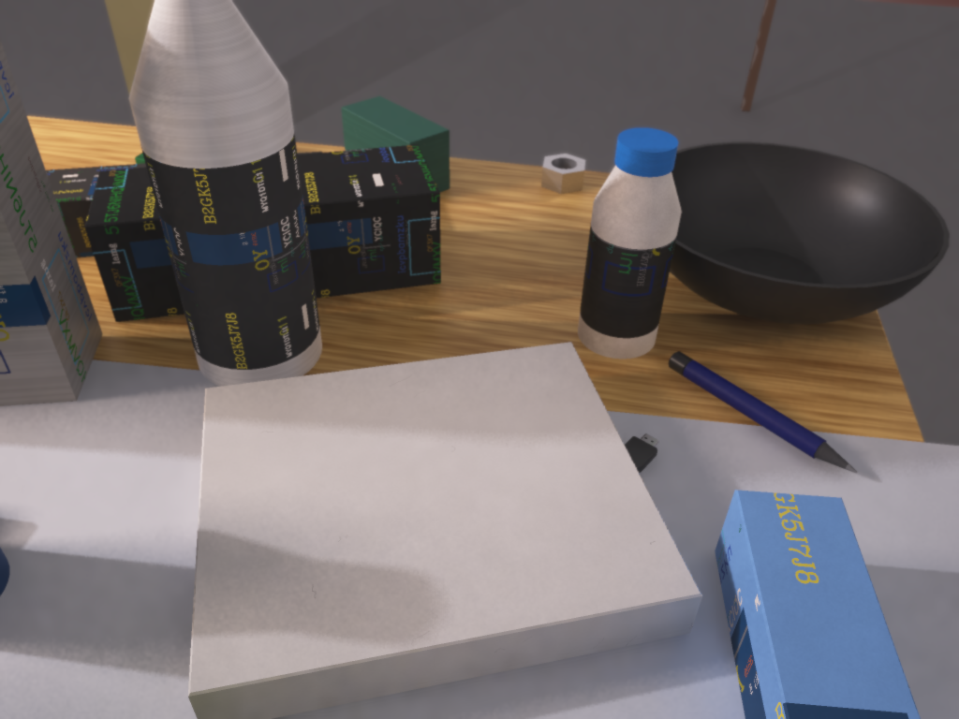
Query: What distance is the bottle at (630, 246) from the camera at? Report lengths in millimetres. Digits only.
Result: 412
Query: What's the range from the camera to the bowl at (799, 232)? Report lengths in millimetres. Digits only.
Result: 553
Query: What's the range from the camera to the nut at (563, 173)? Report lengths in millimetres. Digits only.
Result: 603
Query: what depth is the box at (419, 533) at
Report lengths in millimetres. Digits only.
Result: 324
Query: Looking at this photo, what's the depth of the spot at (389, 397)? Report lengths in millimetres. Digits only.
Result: 387
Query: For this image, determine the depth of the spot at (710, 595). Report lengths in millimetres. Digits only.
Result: 335
